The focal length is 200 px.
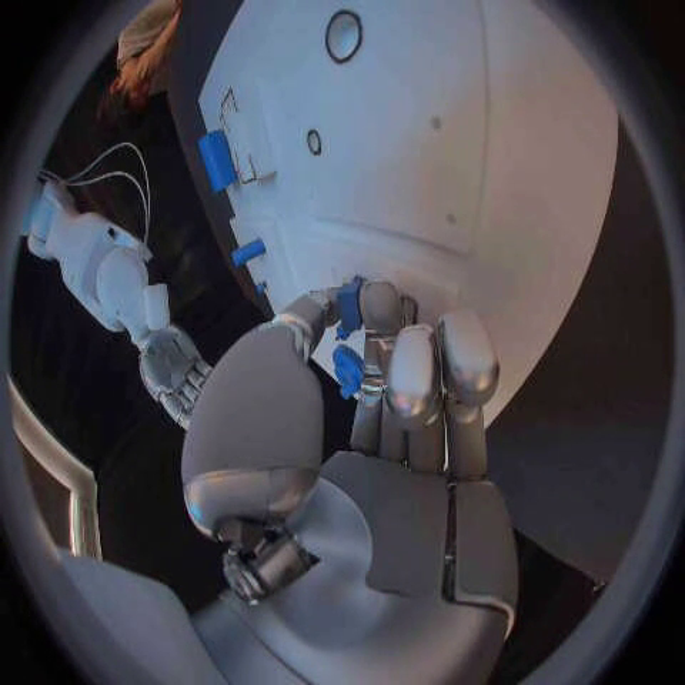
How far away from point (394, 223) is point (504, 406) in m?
0.118

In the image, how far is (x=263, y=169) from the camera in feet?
0.428

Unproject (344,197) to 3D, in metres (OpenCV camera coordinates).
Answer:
(-0.001, -0.069, 0.103)

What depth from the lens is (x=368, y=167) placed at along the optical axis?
0.272ft

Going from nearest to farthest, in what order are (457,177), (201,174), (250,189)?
(457,177) → (250,189) → (201,174)

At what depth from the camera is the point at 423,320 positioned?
4.35 inches

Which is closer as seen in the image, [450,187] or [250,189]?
[450,187]

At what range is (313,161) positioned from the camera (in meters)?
0.104

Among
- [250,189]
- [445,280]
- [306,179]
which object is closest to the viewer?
[445,280]

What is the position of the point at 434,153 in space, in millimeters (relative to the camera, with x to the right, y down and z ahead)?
(37, -62, 60)

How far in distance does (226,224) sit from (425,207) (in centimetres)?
39.9

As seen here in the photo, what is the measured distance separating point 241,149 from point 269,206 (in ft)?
0.178

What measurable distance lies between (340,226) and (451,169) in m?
0.076

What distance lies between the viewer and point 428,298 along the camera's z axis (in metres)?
0.101

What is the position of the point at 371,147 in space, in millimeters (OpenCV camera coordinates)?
(13, -76, 76)

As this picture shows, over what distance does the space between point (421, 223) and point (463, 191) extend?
23mm

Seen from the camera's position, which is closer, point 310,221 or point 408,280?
point 408,280

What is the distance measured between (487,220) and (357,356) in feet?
0.528

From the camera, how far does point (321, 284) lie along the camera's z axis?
0.546 feet

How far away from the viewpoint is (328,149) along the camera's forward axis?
9.1cm

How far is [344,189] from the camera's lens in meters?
0.100

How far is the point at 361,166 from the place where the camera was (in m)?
0.085

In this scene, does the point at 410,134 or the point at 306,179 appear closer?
the point at 410,134
